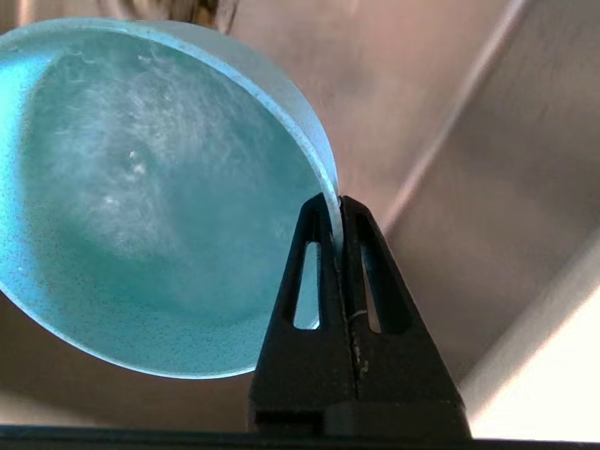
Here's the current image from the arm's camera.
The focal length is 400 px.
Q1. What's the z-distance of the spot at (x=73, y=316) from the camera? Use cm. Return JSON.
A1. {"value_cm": 14.8}

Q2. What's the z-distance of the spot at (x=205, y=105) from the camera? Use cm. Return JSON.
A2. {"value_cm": 14.2}

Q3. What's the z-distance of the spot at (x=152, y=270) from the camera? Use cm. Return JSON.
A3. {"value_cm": 16.9}

